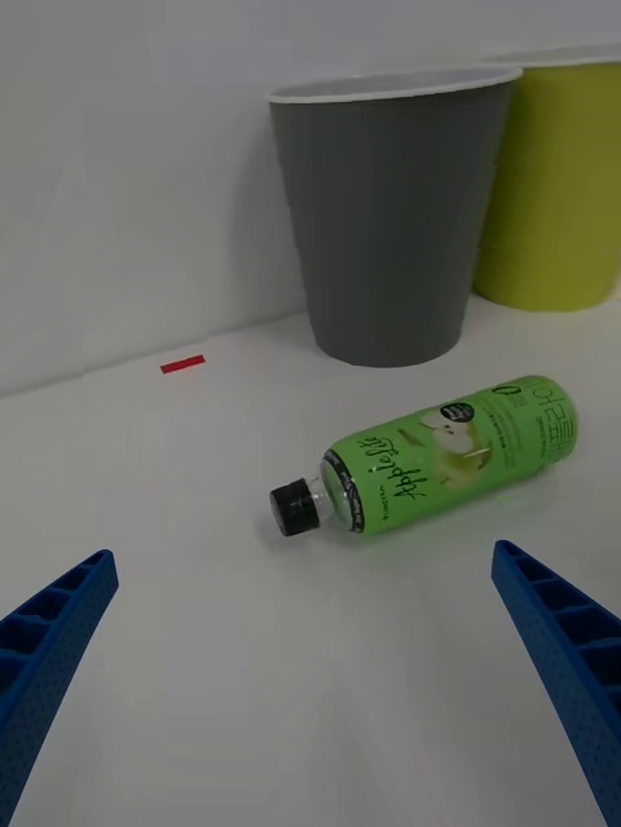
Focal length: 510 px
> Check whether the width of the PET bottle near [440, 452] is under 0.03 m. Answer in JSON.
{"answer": false}
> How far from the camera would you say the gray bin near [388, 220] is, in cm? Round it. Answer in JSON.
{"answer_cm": 39}
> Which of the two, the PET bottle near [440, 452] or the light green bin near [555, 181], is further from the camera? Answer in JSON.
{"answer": "light green bin"}
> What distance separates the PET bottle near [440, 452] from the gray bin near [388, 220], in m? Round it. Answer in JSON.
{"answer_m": 0.20}
